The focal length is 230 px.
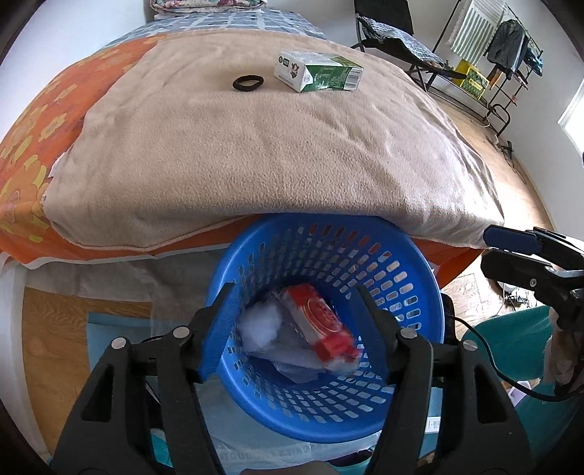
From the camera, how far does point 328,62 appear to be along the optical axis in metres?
0.222

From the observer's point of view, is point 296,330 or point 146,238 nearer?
point 146,238

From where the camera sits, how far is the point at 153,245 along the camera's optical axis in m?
0.192

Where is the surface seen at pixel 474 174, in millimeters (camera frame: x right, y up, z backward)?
(319, 107, -286)

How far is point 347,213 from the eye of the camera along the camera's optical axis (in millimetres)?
195

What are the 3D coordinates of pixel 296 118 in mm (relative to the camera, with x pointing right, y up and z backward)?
(5, 125, -214)

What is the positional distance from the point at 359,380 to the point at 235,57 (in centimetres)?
52.9

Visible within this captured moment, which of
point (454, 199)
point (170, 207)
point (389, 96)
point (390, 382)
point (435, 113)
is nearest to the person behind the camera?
point (390, 382)

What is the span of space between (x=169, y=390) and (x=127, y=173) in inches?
6.91

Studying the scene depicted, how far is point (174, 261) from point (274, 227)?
0.308 meters

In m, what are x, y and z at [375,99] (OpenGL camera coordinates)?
(0.132, 0.217, -0.289)

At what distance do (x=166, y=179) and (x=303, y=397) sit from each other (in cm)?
31.6

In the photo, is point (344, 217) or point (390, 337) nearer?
point (390, 337)

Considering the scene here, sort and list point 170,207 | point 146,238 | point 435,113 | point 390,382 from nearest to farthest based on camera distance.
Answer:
point 390,382 < point 170,207 < point 146,238 < point 435,113

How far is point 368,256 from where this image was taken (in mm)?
304

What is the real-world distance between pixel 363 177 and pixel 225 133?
135 mm

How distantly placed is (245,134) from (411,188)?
17.4 centimetres

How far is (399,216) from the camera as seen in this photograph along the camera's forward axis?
20.9cm

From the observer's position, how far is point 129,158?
15.4 cm

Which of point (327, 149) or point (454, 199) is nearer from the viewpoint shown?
point (327, 149)

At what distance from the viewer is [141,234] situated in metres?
0.172

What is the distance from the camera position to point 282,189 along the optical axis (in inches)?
6.87

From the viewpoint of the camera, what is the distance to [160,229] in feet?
0.568
